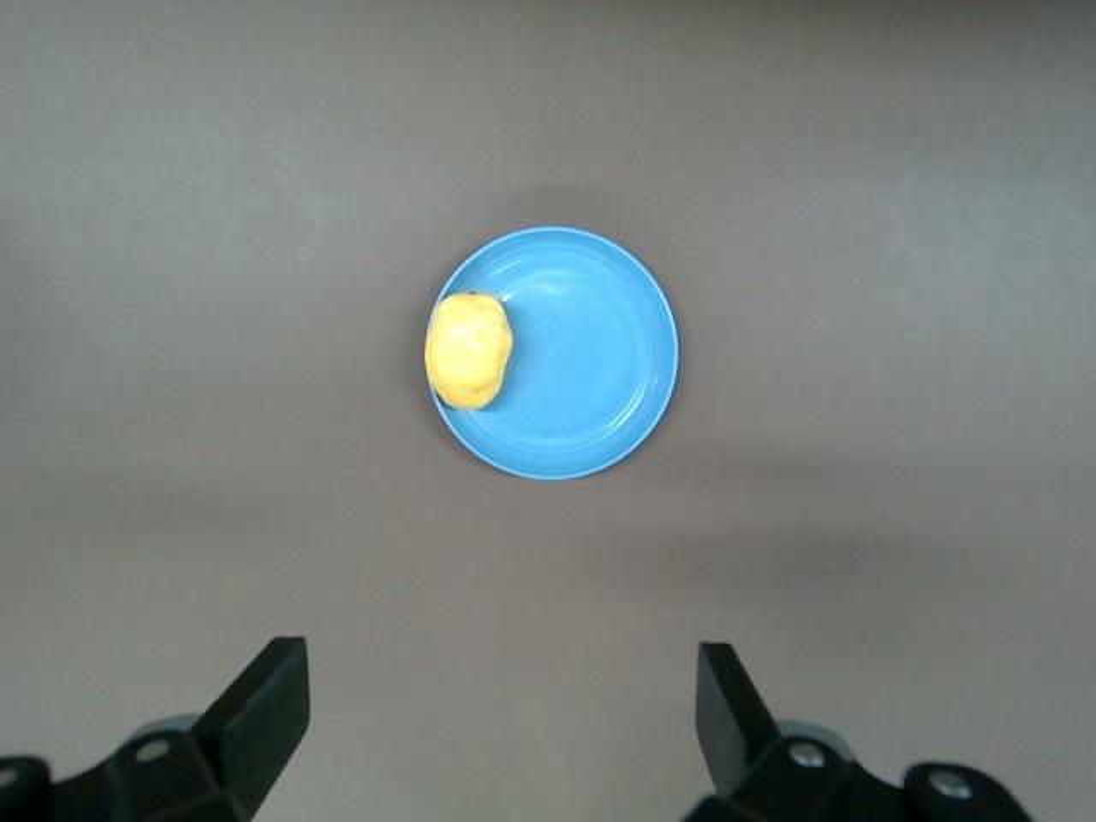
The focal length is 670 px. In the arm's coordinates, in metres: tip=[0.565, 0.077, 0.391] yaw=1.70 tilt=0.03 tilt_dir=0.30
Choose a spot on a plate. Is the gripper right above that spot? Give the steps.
Plate: pixel (591, 369)
Spot straight below the gripper: (531, 417)
Offset right in the image ~ 0.049 m
Offset up in the image ~ 0.039 m
Image right, in the arm's axes = (cos(yaw), sin(yaw)) = (cos(1.70), sin(1.70)) = (-0.129, 0.992)
Image up, in the arm's axes = (-sin(yaw), cos(yaw)) = (-0.992, -0.129)
Move = offset right * image right + offset up * image up = 0.049 * (-0.129, 0.992) + 0.039 * (-0.992, -0.129) = (-0.045, 0.044) m
Target = tip + move = (0.565, 0.077) + (-0.045, 0.044) = (0.520, 0.121) m
Length of the move = sqrt((-0.045)**2 + 0.044**2) = 0.063 m
Lined up (within 0.02 m)? 0.063 >= 0.02, so no
